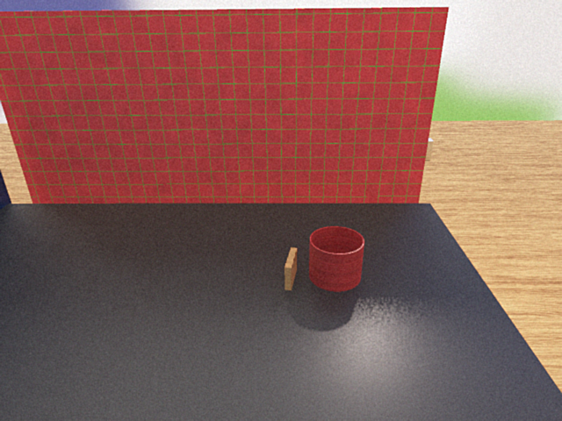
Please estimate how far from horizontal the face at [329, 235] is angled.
90 degrees
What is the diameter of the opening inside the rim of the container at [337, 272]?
108mm
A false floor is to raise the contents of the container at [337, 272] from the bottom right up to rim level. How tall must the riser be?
89mm
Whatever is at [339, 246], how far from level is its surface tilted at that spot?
90 degrees
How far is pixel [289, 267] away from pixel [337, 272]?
98mm
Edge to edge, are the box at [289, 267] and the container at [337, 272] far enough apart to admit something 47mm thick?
no
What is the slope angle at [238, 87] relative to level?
90 degrees
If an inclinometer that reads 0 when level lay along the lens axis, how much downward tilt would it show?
27 degrees
